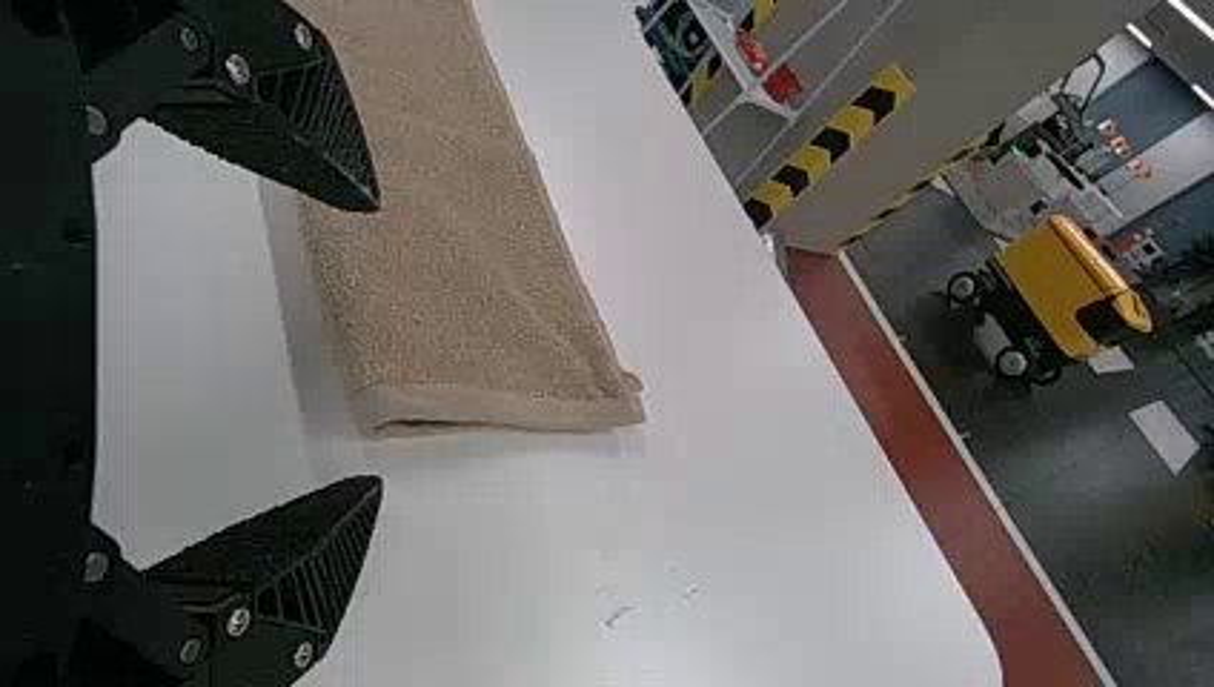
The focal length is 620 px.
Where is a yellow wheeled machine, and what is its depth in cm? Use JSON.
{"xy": [1055, 301], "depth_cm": 345.9}
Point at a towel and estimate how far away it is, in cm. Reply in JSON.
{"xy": [473, 344], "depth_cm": 31.0}
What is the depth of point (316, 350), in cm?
26.6
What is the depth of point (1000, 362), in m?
3.63
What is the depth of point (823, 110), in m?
2.24
